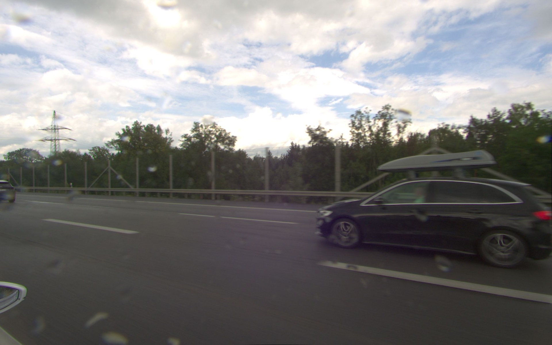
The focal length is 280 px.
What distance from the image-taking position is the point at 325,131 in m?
43.9

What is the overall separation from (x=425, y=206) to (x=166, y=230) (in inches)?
279

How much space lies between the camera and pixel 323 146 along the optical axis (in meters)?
42.9

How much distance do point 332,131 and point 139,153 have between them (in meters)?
47.8

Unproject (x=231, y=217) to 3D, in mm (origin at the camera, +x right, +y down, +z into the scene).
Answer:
(-1859, 1574, 11696)

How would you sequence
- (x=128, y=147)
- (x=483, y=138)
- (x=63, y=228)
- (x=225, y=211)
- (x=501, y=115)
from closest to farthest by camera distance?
(x=63, y=228) → (x=225, y=211) → (x=483, y=138) → (x=501, y=115) → (x=128, y=147)

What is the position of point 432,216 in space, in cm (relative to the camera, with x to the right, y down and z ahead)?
(290, 68, 524)

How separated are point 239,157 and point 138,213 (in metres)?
46.4

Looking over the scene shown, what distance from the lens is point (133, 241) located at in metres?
6.98

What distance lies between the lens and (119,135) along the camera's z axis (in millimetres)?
78706

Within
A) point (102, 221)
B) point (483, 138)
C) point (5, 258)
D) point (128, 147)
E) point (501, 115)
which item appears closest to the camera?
point (5, 258)

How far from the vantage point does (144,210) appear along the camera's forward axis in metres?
14.8

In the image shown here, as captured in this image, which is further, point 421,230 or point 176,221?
point 176,221

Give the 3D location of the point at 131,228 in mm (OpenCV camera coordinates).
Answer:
(-4619, 1539, 8997)

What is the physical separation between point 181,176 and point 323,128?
28.9 meters

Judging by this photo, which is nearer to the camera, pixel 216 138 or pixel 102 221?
pixel 102 221

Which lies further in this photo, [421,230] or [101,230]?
[101,230]

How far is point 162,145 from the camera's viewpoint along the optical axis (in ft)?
234

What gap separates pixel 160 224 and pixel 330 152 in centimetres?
3563

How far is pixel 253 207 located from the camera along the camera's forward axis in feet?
52.7

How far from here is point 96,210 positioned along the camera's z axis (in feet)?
47.1

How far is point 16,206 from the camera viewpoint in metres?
17.1

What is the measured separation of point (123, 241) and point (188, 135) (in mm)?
51035
